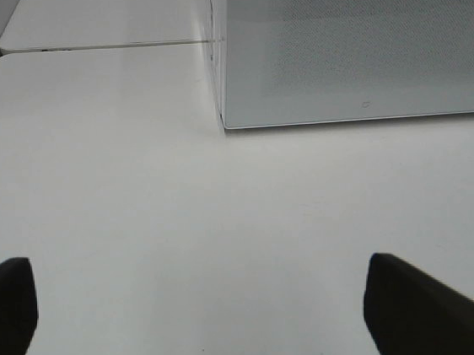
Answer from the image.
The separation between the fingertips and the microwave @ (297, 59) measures 372 mm.
